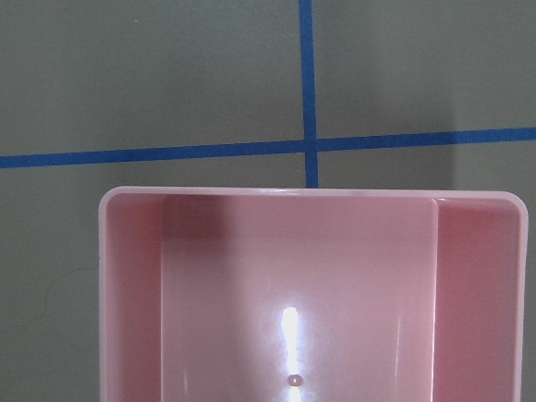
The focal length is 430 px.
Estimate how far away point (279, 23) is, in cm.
34.3
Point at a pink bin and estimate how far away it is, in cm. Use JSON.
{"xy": [242, 295], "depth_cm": 35.1}
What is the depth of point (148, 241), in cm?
32.5
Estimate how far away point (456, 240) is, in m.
0.312
